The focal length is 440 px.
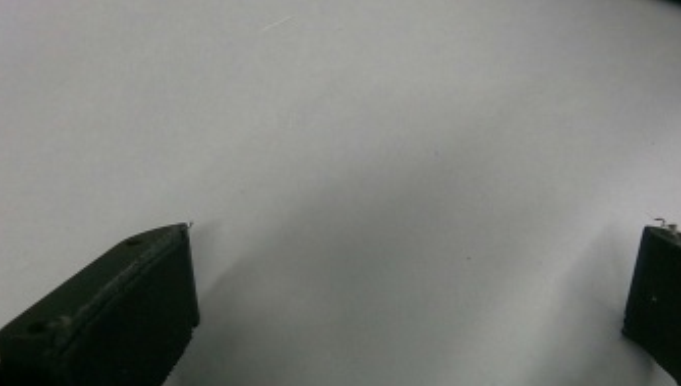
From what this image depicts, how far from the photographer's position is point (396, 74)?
5.26 inches

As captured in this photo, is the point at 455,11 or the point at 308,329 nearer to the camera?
the point at 308,329

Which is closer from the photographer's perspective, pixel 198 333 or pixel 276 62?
pixel 198 333

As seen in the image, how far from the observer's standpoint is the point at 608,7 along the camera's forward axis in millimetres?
141

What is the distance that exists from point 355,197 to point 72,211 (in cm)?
7.4

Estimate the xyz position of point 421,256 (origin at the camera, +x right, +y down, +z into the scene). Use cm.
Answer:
(2.0, 1.6, 10.8)

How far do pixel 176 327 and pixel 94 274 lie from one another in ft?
0.061

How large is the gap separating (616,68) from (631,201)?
0.045m

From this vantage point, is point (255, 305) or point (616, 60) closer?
point (255, 305)

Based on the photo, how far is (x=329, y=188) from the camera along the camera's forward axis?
0.387 feet

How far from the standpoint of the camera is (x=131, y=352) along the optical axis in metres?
0.068

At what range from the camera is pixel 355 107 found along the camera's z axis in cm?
12.9

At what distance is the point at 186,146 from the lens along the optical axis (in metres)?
0.127

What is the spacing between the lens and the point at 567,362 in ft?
0.311

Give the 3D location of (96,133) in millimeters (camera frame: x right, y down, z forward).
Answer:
(-69, -17, 131)

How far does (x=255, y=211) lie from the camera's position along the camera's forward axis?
11.7cm

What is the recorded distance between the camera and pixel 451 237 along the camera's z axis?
11.0 cm

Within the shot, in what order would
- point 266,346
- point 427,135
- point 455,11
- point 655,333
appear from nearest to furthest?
point 655,333 → point 266,346 → point 427,135 → point 455,11

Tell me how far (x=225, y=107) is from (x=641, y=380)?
0.415 ft

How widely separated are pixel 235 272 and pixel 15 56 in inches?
4.09

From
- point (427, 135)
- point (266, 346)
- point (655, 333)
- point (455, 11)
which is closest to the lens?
point (655, 333)

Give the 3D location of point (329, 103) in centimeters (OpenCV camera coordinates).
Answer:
(-0.3, -2.6, 13.1)
